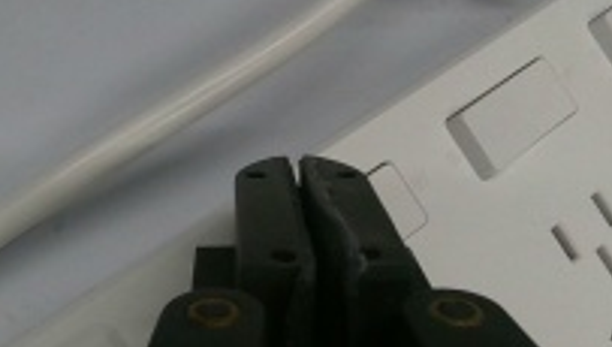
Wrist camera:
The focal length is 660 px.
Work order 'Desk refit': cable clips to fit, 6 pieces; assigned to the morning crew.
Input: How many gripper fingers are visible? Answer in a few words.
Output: Two gripper fingers.
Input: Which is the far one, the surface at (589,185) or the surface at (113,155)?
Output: The surface at (589,185)
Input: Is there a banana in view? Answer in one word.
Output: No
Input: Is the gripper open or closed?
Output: The gripper is closed, or very nearly so.
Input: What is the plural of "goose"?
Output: The plural of "goose" is "geese".
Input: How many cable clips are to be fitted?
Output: The work order calls for 6 cable clips.
